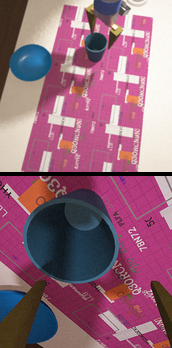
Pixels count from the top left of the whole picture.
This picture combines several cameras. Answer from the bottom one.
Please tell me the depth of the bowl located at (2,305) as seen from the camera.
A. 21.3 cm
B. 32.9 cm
B

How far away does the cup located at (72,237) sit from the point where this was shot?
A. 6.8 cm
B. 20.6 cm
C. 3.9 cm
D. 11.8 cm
B

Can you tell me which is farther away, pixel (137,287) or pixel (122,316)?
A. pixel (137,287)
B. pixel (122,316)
B

